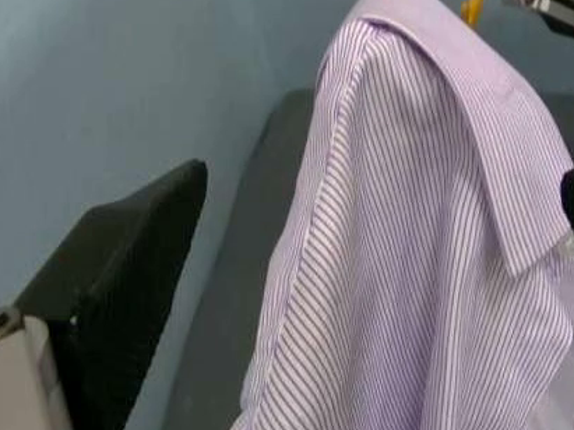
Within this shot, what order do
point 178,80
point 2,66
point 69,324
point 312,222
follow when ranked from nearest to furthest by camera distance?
point 69,324
point 312,222
point 2,66
point 178,80

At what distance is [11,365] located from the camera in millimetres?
73

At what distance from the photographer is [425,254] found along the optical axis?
0.544 feet

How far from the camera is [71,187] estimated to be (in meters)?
0.48

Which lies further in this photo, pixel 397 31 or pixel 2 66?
pixel 2 66

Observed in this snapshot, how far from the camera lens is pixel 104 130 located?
1.691 ft

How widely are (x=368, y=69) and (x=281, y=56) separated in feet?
2.18

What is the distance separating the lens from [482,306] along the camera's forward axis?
6.11 inches

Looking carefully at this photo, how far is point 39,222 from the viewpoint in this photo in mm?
455

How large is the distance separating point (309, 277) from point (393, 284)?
43 millimetres

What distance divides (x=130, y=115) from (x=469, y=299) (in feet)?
1.57

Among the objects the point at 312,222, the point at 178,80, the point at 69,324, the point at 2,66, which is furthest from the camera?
the point at 178,80

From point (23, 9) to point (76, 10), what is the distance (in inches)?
1.86

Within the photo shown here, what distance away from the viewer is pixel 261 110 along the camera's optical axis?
32.24 inches

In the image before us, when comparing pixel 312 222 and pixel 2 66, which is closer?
pixel 312 222

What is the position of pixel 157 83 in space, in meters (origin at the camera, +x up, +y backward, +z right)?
(0.124, -0.584, -0.160)

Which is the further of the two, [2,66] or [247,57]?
[247,57]

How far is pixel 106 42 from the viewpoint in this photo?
0.51m

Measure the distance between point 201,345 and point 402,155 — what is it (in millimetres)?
523

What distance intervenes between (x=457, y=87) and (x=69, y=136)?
1.410 feet

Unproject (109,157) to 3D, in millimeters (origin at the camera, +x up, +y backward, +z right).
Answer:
(49, -525, -193)

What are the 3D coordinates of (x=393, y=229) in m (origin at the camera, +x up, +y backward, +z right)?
(-0.004, -0.167, 0.040)

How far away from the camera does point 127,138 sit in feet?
1.79
